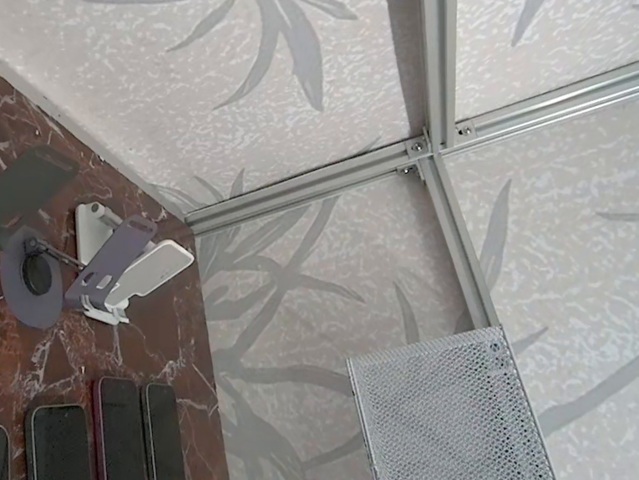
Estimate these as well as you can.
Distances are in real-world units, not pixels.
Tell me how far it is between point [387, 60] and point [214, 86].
Approximately 206 mm
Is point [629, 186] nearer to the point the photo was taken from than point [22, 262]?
No
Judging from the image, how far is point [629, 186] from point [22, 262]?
Approximately 748 mm
